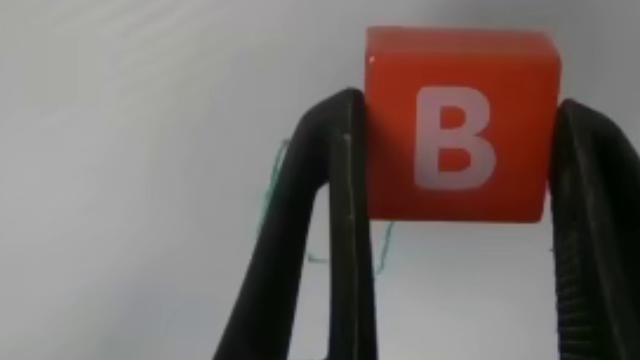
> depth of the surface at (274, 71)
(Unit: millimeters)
The camera sees the surface at (274, 71) at a depth of 206mm.
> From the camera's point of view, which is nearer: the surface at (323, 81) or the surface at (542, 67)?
Weighing the surface at (323, 81) against the surface at (542, 67) for camera distance, the nearer is the surface at (542, 67).
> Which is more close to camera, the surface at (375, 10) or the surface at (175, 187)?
In this photo, of the surface at (375, 10) and the surface at (175, 187), the one closer to the camera is the surface at (375, 10).
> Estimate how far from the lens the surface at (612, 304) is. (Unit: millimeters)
Measured from the camera, the surface at (612, 304) is 79mm away.
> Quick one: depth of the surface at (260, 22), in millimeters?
Judging by eye, the surface at (260, 22) is 200mm from the camera.
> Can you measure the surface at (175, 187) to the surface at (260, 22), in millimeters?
In the real scene, the surface at (175, 187) and the surface at (260, 22) are separated by 58mm, point to point.
